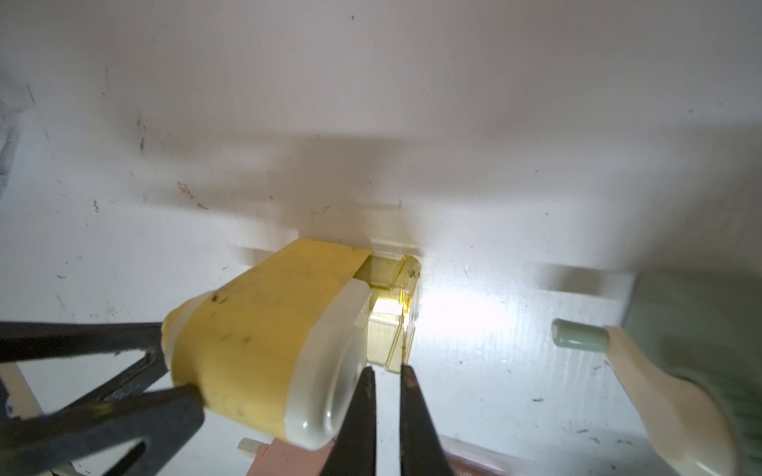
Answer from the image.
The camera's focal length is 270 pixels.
how far to strafe and how far to raise or lower to aim at the yellow sharpener at (264, 346)
Use mm. Use signs: + is right and down.

-41, -16

